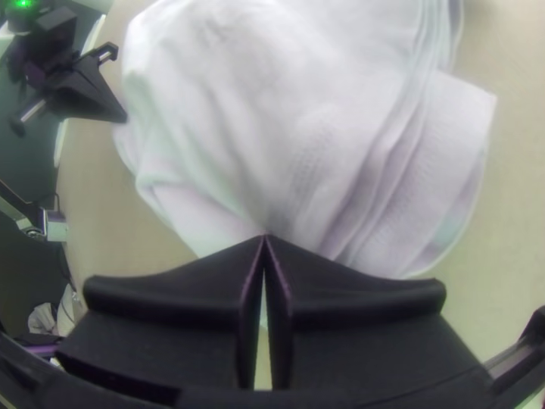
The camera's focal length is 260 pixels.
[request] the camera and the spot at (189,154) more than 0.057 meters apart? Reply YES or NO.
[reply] YES
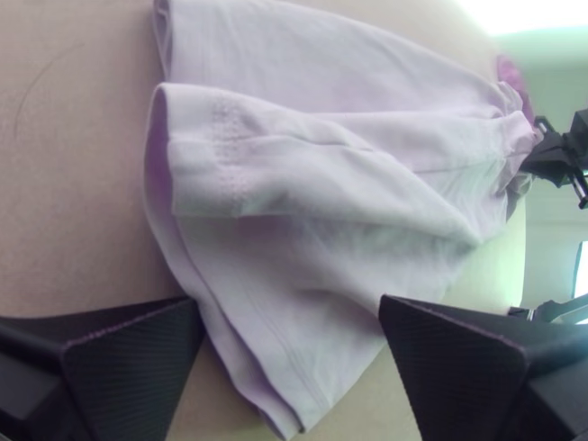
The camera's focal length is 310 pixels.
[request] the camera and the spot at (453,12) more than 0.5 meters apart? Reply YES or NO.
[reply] NO
